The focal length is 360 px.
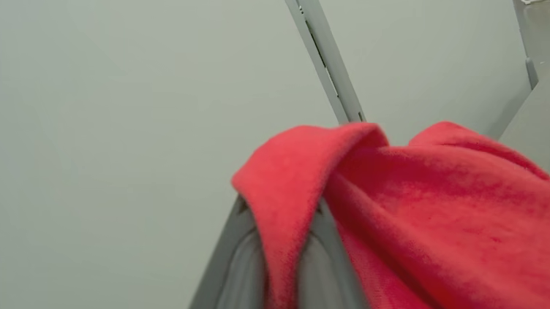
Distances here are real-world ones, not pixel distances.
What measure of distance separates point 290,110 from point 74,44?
14.81 inches

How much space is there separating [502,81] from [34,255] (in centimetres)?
136.7

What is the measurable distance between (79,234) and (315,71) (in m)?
0.499

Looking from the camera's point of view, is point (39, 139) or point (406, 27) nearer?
point (39, 139)

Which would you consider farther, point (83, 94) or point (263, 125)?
point (263, 125)

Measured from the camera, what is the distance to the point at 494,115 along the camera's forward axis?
1.151m

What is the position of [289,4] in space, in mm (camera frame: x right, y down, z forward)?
(30, -290, 666)

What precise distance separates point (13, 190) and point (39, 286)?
129 mm

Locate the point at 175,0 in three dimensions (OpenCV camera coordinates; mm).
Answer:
(-150, -235, 522)

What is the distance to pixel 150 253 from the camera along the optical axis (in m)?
0.528

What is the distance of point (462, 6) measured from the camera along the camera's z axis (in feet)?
3.418

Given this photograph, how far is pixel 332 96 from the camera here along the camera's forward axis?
742mm

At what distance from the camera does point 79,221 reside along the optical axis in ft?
1.528

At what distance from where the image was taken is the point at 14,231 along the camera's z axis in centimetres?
42.2

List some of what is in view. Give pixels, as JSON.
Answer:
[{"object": "red cloth", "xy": [494, 269]}]

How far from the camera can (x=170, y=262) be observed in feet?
1.796

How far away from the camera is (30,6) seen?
0.411 meters

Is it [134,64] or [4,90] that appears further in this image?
[134,64]
